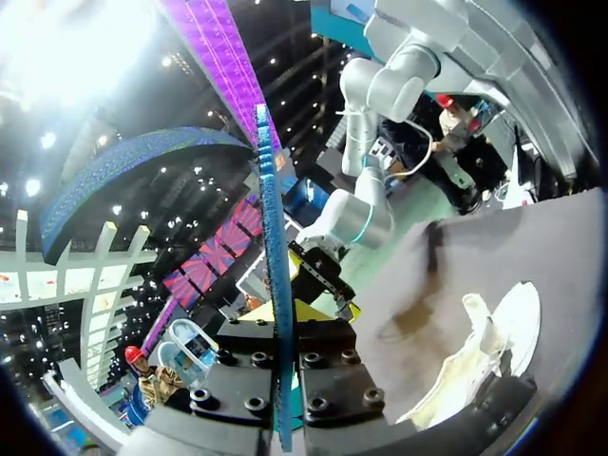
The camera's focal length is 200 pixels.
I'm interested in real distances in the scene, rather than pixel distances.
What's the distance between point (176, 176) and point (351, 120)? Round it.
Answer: roughly 5.2 meters
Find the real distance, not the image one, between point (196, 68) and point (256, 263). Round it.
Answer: roughly 5.8 meters
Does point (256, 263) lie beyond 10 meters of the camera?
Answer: nope
